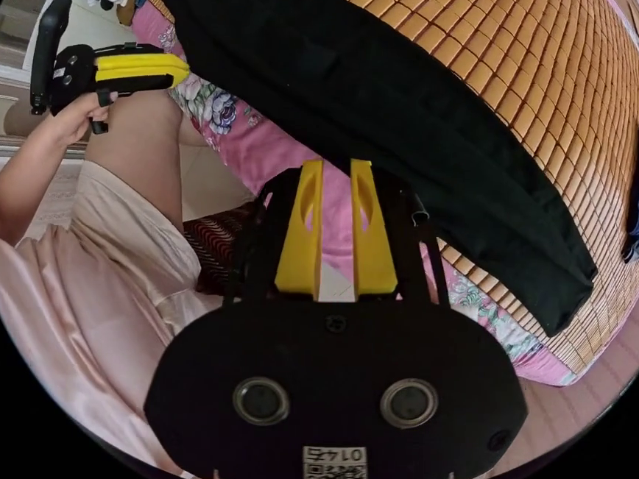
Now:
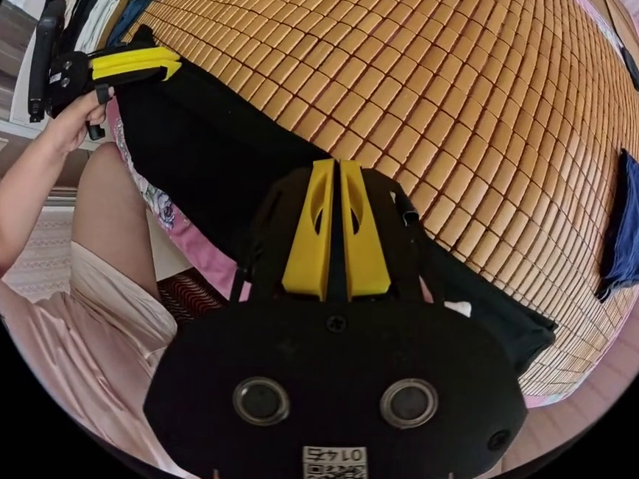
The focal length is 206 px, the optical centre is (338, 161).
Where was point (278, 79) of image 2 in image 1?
out of view
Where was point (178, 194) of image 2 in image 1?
[251, 85]
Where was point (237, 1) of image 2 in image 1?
out of view
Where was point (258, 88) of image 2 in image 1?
out of view
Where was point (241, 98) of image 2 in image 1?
out of view
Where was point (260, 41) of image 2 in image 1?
out of view
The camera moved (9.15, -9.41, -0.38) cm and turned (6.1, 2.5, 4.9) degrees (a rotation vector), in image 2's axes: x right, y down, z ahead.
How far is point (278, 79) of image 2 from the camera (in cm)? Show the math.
In image 1: out of view, so can't triangulate
Estimated depth ≈ 22.0 cm
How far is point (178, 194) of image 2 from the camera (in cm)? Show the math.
In image 1: (251, 85)
Lens distortion: too large to triangulate
Estimated depth ≈ 21.4 cm
